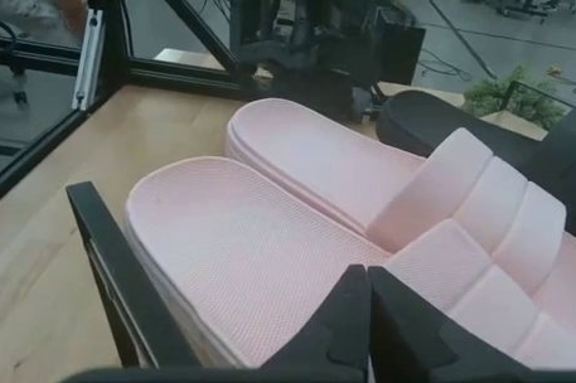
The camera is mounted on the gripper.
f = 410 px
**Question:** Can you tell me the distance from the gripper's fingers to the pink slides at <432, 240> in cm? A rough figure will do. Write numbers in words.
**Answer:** five centimetres

